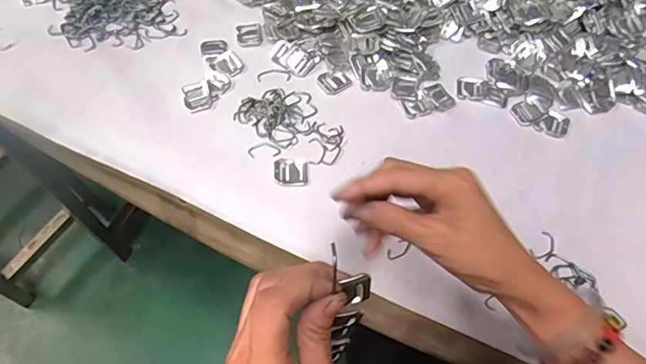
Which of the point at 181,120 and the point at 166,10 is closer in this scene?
the point at 181,120

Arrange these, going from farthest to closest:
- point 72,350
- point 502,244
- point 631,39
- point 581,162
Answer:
point 72,350
point 631,39
point 581,162
point 502,244

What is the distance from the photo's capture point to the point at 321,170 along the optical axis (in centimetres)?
50.0

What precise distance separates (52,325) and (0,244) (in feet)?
0.98

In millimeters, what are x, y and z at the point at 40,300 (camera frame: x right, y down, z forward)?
(-709, 297, 1194)

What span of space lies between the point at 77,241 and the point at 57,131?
32.49 inches

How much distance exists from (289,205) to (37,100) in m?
0.31

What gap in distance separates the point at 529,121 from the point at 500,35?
12.6cm

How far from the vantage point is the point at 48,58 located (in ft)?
1.83

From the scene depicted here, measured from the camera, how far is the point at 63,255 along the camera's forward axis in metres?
1.22

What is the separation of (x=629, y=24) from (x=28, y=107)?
2.315 feet

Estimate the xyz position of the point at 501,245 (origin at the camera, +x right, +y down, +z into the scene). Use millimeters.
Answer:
(108, 39, 289)

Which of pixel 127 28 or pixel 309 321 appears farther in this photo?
pixel 127 28

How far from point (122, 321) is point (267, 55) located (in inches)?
35.13

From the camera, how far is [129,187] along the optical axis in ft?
1.74

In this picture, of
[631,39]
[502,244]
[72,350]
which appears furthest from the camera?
[72,350]

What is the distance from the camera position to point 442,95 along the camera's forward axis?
0.55 m

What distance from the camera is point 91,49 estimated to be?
1.858 ft

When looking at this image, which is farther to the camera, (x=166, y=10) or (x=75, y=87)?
(x=166, y=10)

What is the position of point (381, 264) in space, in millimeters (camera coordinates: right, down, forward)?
(54, 78, 445)

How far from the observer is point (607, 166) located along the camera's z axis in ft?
1.67

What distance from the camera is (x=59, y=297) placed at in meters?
1.19

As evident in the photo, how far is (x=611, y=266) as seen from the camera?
45.4cm
